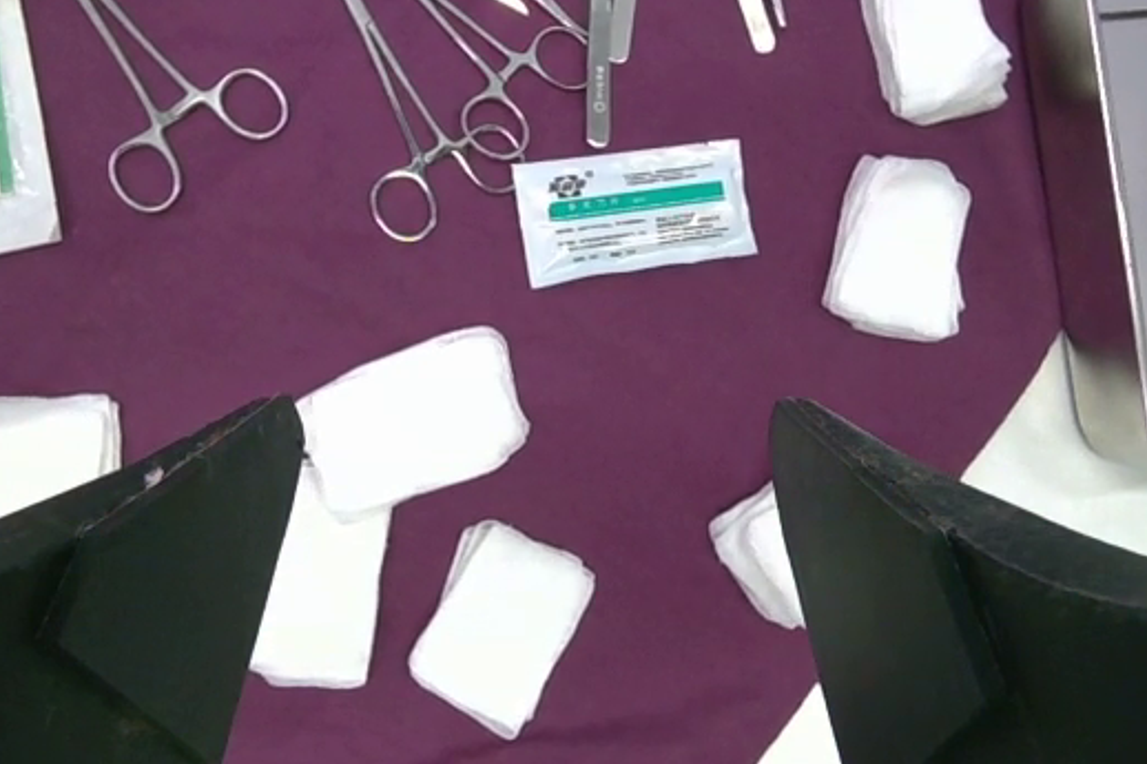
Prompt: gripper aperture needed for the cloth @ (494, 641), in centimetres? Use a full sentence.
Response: Edge to edge, the cloth @ (494, 641) spans 5.0 centimetres.

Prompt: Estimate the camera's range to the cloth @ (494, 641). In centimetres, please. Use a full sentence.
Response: Looking through the camera, the cloth @ (494, 641) is about 32.4 centimetres away.

